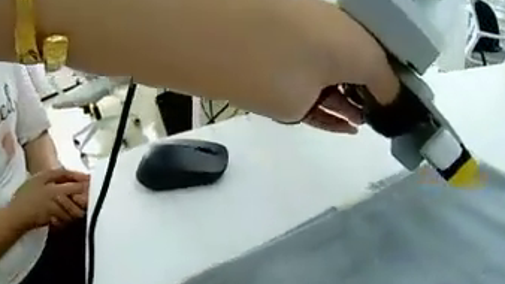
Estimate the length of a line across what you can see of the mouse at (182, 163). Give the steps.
True size: about 5.3 cm
Opposite edges: (182, 139), (182, 189)
Size in pixels = 189 - 139 = 50 px
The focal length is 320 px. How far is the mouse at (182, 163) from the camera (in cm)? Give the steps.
Distance from the camera = focal length * true size / size in pixels = 320 * 5.3 / 50 = 33.9 cm
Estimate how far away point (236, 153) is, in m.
0.36
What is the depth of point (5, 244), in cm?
38.6
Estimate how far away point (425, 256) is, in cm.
21.1
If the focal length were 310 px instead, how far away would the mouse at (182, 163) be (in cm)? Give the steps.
Distance from the camera = focal length * true size / size in pixels = 310 * 5.3 / 50 = 32.9 cm
